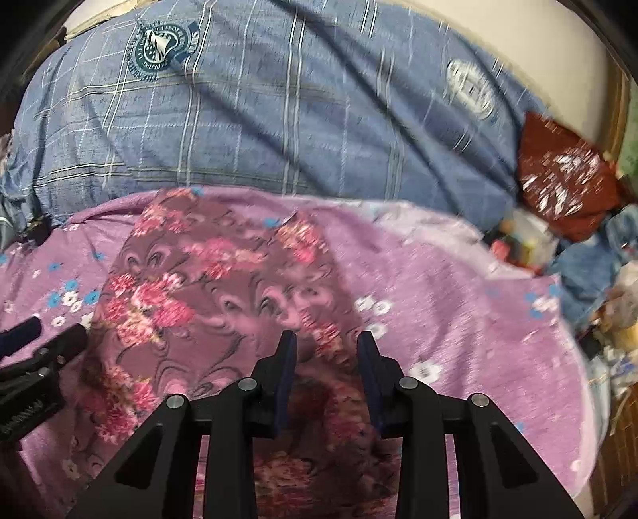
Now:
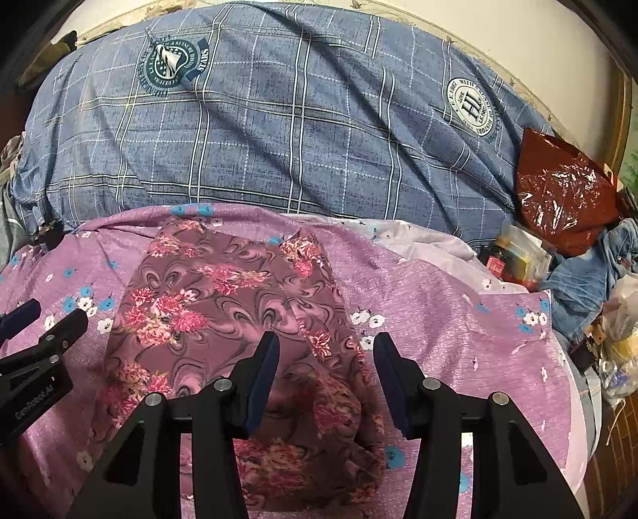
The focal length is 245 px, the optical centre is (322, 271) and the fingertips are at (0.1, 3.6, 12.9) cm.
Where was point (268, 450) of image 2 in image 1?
[269, 465]
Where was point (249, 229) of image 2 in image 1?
[242, 211]
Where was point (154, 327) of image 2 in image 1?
[135, 322]
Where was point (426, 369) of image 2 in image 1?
[438, 360]
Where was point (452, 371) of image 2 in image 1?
[467, 361]
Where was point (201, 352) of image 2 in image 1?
[185, 353]
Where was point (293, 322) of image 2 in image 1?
[295, 315]
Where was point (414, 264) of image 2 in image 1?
[418, 247]
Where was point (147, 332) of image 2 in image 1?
[128, 329]
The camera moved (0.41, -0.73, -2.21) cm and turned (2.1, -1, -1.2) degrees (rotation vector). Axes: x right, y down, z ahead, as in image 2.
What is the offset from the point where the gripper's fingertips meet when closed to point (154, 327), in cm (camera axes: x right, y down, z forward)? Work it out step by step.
Same point in image 1: (135, 322)
Lens distortion: too large to triangulate
Estimated depth: about 16.0 cm
Right of the camera: about -13.6 cm
Down from the camera: about 4.4 cm
Offset = (right, down, depth) - fingertips = (-13.6, 4.4, 16.0) - (0.1, 3.6, 12.9) = (-13.7, 0.8, 3.1) cm
Would the fingertips close on that exact spot? no
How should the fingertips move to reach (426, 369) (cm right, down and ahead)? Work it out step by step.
Same point in image 1: (438, 360)
Lens distortion: too large to triangulate
Estimated depth: about 19.7 cm
Right of the camera: about 9.5 cm
Down from the camera: about 8.9 cm
Offset = (right, down, depth) - fingertips = (9.5, 8.9, 19.7) - (0.1, 3.6, 12.9) = (9.4, 5.3, 6.8) cm
Would the fingertips close on that exact spot? no
